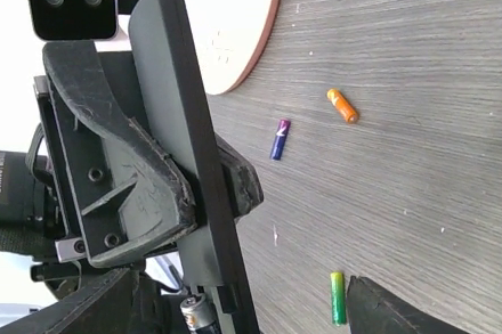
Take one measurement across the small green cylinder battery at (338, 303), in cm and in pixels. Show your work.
True size: about 4.2 cm
Opposite edges: (337, 272), (339, 325)
Size in the image = sqrt((339 - 337)^2 + (325 - 272)^2) = 53 px
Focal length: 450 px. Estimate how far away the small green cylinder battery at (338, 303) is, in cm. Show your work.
Depth = focal length * true size / size in the image = 450 * 4.2 / 53 = 35.7 cm
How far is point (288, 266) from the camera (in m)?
0.441
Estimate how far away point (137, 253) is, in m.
0.168
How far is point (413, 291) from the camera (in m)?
0.310
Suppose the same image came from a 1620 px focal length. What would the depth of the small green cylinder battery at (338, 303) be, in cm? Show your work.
Depth = focal length * true size / size in the image = 1620 * 4.2 / 53 = 128.4 cm
